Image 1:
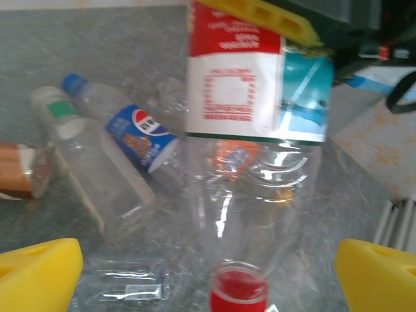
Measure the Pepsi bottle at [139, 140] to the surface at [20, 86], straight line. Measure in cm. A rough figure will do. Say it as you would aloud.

nineteen centimetres

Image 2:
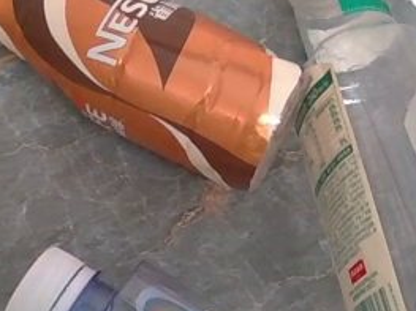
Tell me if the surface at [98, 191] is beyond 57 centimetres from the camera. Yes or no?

no

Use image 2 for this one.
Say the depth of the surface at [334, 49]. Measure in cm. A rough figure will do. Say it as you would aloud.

twenty-six centimetres

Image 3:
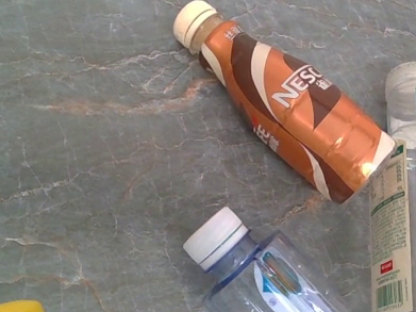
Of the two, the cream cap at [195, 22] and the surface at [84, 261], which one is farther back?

the cream cap at [195, 22]

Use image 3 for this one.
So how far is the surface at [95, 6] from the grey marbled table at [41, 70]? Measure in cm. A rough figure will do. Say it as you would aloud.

six centimetres

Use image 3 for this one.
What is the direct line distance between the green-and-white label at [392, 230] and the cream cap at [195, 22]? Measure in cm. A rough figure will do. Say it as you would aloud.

eighteen centimetres

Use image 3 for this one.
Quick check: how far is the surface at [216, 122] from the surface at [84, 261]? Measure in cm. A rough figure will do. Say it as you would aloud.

twelve centimetres

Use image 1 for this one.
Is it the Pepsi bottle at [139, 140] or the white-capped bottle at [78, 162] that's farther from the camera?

the Pepsi bottle

